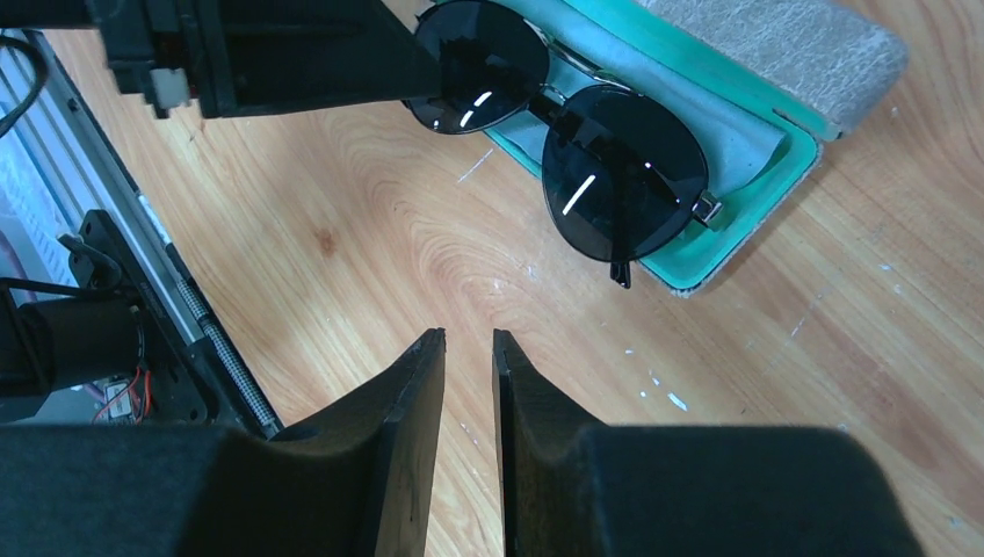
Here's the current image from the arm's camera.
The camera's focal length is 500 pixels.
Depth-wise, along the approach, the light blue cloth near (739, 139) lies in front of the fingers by 0.060 metres.
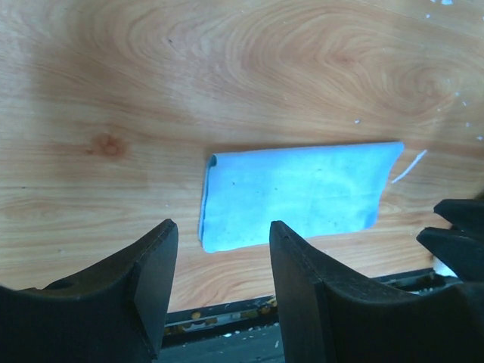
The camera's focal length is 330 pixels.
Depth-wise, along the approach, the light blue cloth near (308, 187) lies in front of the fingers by 0.050 metres.
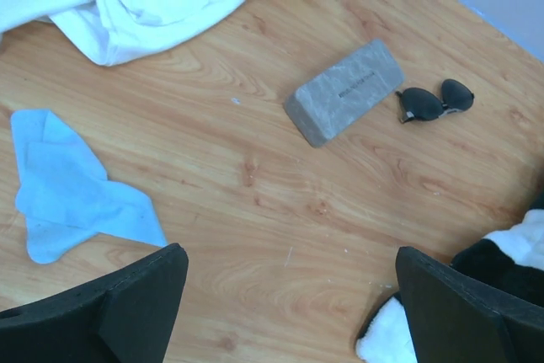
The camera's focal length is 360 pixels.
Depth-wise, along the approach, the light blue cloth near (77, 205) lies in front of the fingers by 0.109 metres.
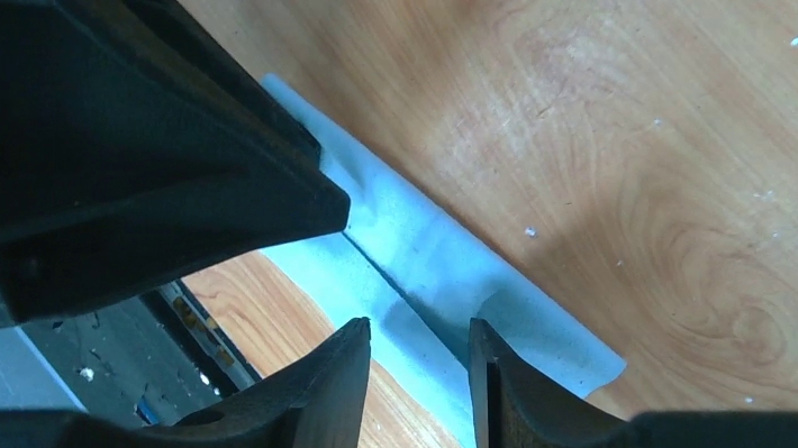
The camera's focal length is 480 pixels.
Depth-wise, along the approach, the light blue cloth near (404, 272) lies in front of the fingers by 0.017 metres.
